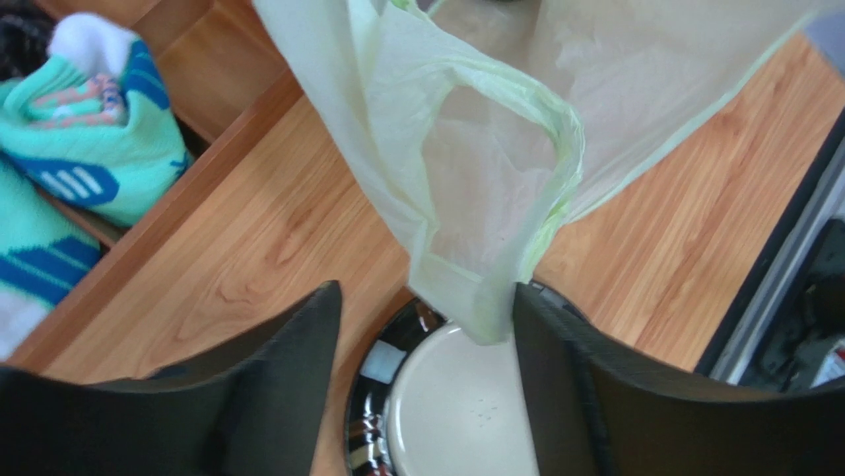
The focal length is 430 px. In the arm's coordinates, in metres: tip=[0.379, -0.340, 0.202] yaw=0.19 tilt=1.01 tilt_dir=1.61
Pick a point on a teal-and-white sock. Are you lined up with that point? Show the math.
Teal-and-white sock: at (107, 166)
Spot straight below the gripper: (369, 294)
Offset right in the picture ~ -0.156 m
Offset up in the picture ~ 0.070 m
Picture right, in the arm's axes = (cos(yaw), sin(yaw)) = (cos(0.19), sin(0.19)) = (0.982, 0.189)
Picture up, in the arm's axes = (-sin(yaw), cos(yaw)) = (-0.189, 0.982)
Move = offset right * picture right + offset up * picture up = -0.156 * (0.982, 0.189) + 0.070 * (-0.189, 0.982) = (-0.166, 0.039) m
Goal = tip + move = (0.379, -0.340) + (-0.166, 0.039) = (0.213, -0.301) m
Length of the move = sqrt((-0.166)**2 + 0.039**2) = 0.171 m
Lined up (within 0.02 m)? 0.171 >= 0.02, so no
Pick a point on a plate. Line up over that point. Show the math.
Plate: at (436, 410)
Spot straight below the gripper: (369, 294)
Offset right in the picture ~ 0.053 m
Offset up in the picture ~ -0.090 m
Picture right, in the arm's axes = (cos(yaw), sin(yaw)) = (cos(0.19), sin(0.19)) = (0.982, 0.189)
Picture up, in the arm's axes = (-sin(yaw), cos(yaw)) = (-0.189, 0.982)
Move = offset right * picture right + offset up * picture up = 0.053 * (0.982, 0.189) + (-0.090) * (-0.189, 0.982) = (0.069, -0.078) m
Goal = tip + move = (0.379, -0.340) + (0.069, -0.078) = (0.448, -0.418) m
Length of the move = sqrt(0.069**2 + (-0.078)**2) = 0.104 m
Already lined up (within 0.02 m)? 0.104 >= 0.02, so no
